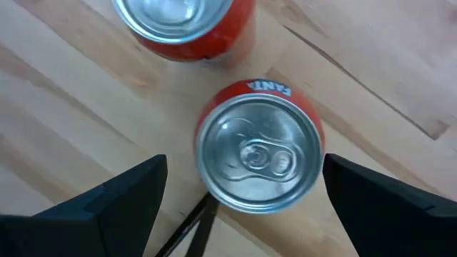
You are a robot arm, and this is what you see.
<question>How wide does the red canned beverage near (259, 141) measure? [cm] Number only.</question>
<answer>5</answer>
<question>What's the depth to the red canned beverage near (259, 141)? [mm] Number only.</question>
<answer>97</answer>
